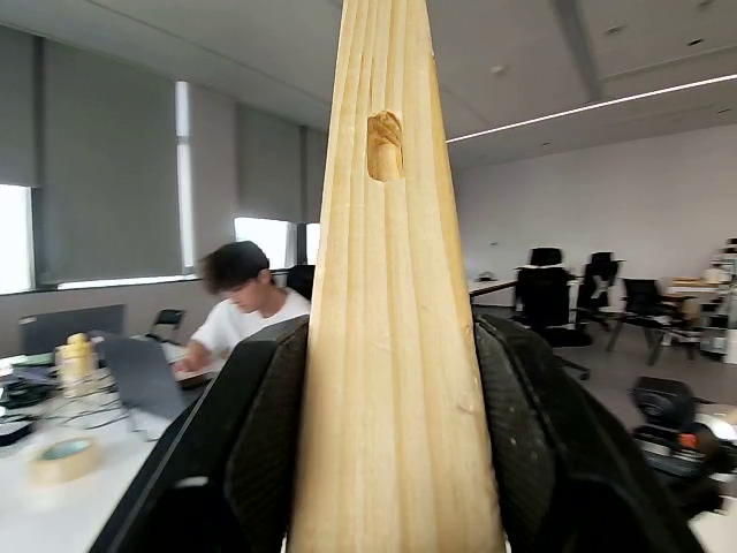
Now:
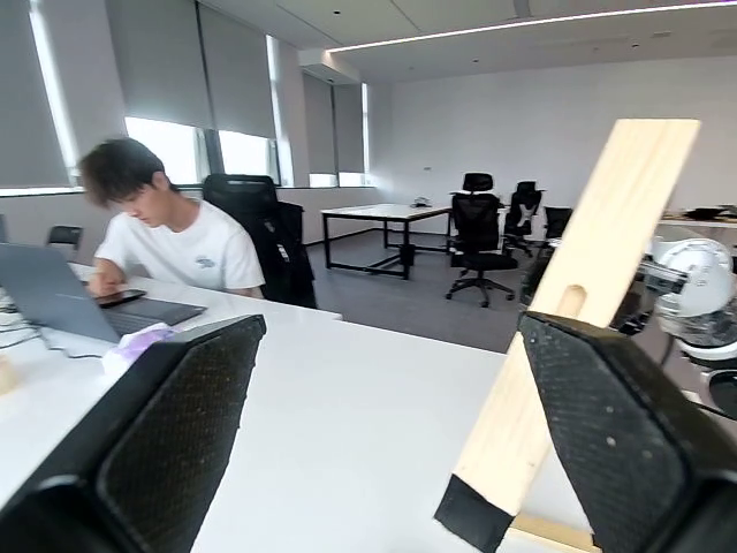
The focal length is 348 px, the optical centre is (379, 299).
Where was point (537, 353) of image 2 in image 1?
on the gripper
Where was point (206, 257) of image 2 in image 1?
hidden
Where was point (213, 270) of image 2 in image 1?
hidden
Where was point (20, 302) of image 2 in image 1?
[119, 382]
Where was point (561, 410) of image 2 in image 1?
on the gripper
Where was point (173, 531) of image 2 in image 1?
on the gripper
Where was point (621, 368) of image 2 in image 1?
on the gripper
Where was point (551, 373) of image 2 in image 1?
on the gripper
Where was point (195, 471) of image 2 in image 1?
on the gripper
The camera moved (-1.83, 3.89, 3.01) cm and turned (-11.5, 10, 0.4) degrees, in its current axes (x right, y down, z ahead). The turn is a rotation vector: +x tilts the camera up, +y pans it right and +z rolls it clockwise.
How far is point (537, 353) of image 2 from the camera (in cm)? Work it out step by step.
In image 1: it moves with the camera, so can't triangulate
Estimated depth ≈ 8.9 cm
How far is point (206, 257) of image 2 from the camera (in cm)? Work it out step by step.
In image 1: hidden, so can't triangulate
Estimated depth ≈ 112.8 cm
